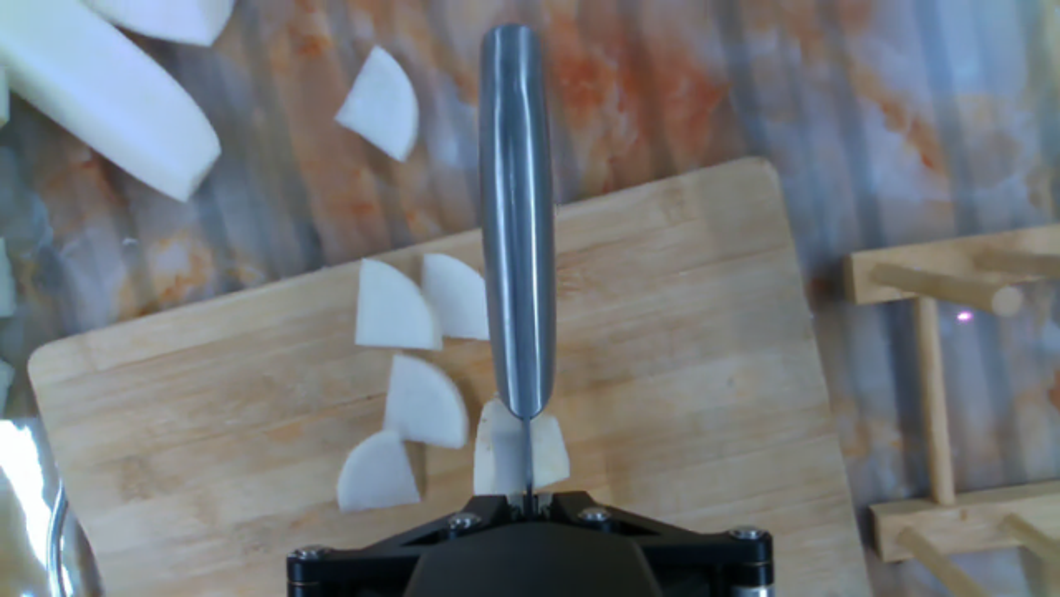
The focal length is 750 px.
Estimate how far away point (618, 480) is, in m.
0.325
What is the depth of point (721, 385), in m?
0.318
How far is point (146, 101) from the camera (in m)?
0.311
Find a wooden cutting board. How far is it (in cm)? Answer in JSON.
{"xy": [211, 400], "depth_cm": 33.0}
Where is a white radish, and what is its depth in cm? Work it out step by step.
Location: (376, 115)
Endpoints: (366, 138), (407, 76)
Apparent span = √((407 − 366)² + (138 − 76)²) = 74 px
Actual span ≈ 3.2 cm
Depth = focal length × actual span / apparent span = 750 × 3.2 / 74 = 32.4 cm
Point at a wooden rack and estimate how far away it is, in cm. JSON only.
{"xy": [1024, 519], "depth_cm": 32.0}
